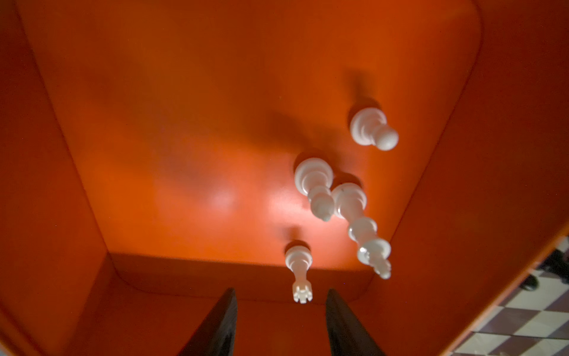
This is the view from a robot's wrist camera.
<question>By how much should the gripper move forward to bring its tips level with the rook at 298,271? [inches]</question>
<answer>Something like 0.9 in.</answer>
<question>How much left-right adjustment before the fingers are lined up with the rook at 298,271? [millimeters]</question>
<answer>For the rook at 298,271: 12 mm right.</answer>
